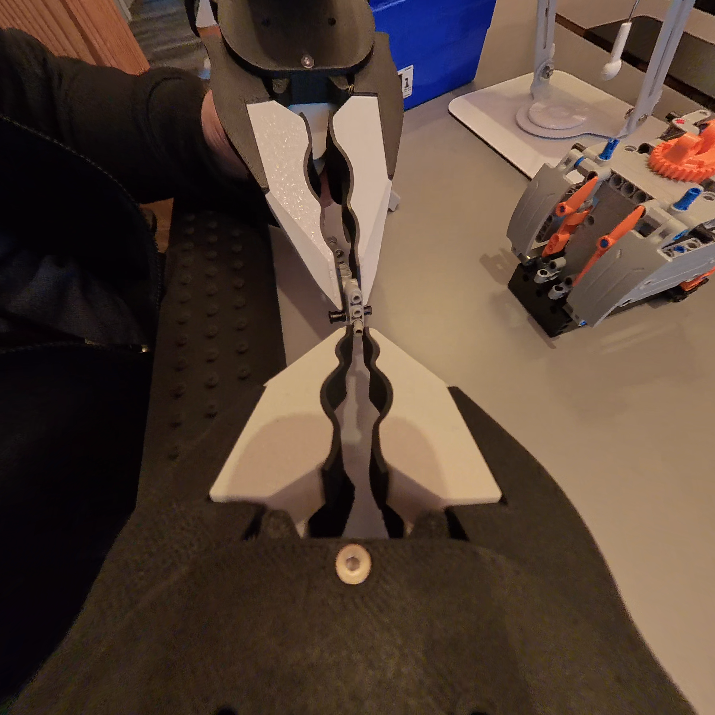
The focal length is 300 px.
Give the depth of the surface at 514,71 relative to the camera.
0.419 metres, roughly.
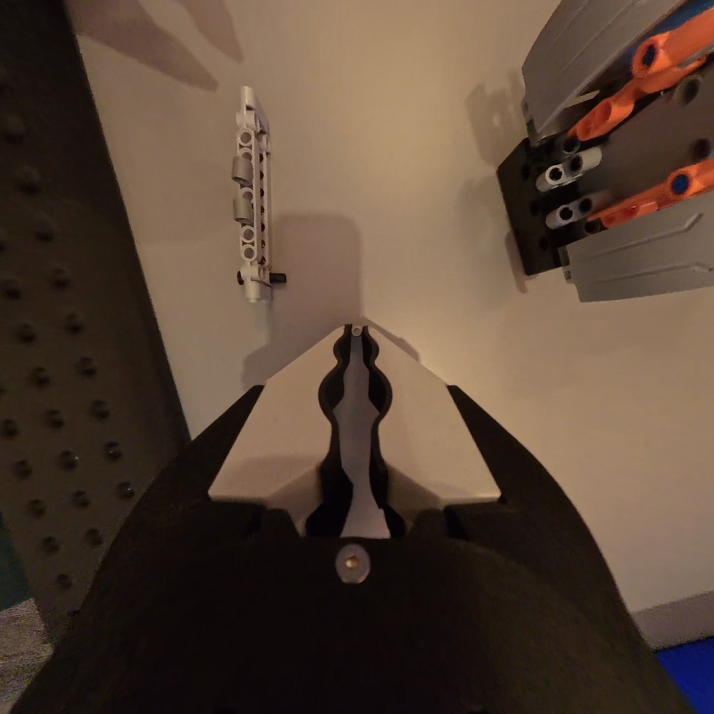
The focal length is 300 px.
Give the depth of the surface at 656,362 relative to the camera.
0.161 metres, roughly.
